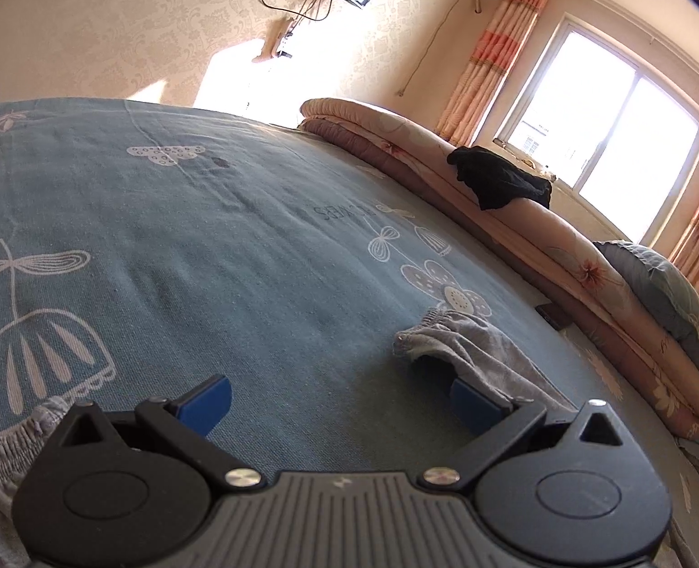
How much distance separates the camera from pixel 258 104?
57.18 inches

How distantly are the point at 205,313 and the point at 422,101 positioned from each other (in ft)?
8.734

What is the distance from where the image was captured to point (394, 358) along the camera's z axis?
28.7 centimetres

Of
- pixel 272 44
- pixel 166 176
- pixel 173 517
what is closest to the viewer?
pixel 173 517

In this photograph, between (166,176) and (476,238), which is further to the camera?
(476,238)

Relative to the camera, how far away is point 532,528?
4.0 centimetres

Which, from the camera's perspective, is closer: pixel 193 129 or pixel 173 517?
pixel 173 517

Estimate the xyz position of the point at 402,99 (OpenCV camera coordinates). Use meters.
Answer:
(0.400, -1.383, 2.240)

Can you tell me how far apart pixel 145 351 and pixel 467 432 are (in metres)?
0.247

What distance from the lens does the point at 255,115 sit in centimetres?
148.3

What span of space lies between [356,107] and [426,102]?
66.40 inches

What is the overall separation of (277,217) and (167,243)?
0.511 ft

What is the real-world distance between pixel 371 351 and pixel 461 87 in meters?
2.549

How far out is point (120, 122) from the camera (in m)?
0.436

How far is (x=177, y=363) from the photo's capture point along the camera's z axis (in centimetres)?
18.2

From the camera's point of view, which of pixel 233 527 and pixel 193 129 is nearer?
pixel 233 527

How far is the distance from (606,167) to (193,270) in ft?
8.959

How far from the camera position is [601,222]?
191.9cm

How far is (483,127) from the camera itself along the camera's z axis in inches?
87.57

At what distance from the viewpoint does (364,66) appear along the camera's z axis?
175.8 centimetres

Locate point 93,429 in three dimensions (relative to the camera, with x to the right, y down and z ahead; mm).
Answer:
(-71, 40, 67)

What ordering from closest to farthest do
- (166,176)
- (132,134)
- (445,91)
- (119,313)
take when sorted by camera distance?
(119,313), (166,176), (132,134), (445,91)

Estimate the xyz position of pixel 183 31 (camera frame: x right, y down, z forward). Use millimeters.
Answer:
(-632, -994, 916)
